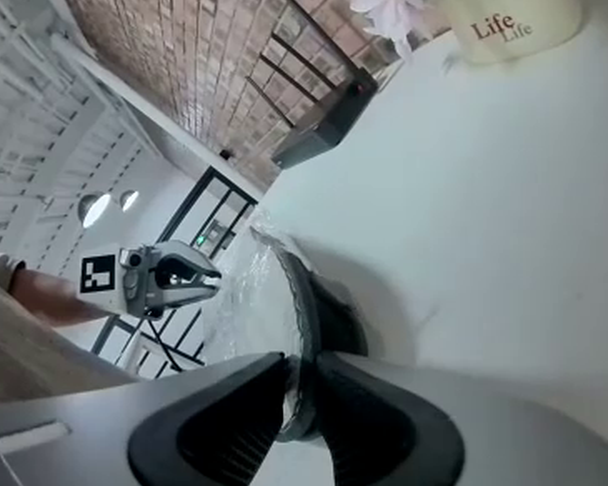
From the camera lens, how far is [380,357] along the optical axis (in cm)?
13.0

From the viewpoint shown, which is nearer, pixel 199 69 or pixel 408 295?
pixel 408 295

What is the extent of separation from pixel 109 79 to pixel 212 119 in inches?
31.79

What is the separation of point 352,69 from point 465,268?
378 mm

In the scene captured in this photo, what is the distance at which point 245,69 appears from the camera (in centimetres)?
72.0

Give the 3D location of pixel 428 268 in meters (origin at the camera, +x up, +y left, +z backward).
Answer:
(-0.015, -0.072, -0.137)

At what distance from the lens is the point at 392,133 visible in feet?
0.847

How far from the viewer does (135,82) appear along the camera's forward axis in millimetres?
1413

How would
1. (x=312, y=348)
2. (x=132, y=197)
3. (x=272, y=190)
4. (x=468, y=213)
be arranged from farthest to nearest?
1. (x=132, y=197)
2. (x=272, y=190)
3. (x=468, y=213)
4. (x=312, y=348)

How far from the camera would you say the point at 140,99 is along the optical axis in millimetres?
1296

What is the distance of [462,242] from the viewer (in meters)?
0.127

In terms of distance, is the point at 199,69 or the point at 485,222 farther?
the point at 199,69

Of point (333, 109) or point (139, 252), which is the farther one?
point (333, 109)

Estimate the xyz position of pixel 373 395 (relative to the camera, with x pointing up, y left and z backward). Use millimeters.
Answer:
(-49, -22, -73)

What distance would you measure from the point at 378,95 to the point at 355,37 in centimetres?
18.0

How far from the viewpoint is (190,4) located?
52.1cm

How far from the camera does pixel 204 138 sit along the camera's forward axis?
1.857 m

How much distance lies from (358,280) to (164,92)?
1.833 metres

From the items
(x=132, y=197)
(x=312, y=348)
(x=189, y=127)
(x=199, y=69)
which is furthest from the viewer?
(x=132, y=197)

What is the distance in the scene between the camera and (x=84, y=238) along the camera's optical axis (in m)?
3.739

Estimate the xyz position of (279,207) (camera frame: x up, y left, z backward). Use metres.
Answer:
(0.063, 0.044, -0.436)

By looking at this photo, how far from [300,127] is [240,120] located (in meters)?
0.805

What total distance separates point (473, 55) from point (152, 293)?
1.529 feet
